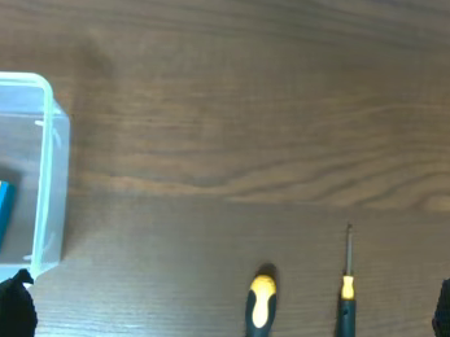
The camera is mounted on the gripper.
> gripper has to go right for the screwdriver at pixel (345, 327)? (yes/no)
yes
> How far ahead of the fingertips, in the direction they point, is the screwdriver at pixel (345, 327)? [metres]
About 0.248 metres along the axis.
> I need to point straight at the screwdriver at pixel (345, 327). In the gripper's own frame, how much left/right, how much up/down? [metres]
It's 0.116 metres right and 0.264 metres down.
